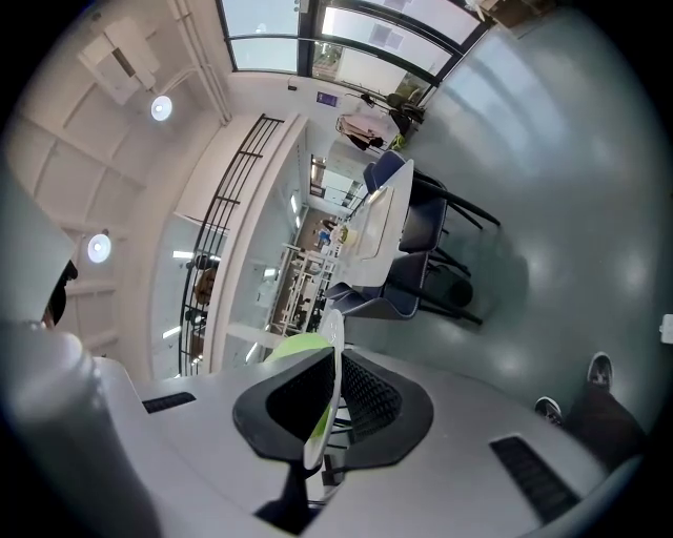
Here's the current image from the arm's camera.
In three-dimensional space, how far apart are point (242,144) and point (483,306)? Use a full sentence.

A straight line from point (242,144) to point (483,306) would be 533cm long.

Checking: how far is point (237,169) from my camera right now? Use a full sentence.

The distance between the lens and point (237,169) is 309cm.

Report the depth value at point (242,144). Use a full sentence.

In this image, the depth of point (242,144) is roughly 303cm.

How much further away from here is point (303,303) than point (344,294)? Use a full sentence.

Point (303,303) is farther from the camera than point (344,294) by 228cm.

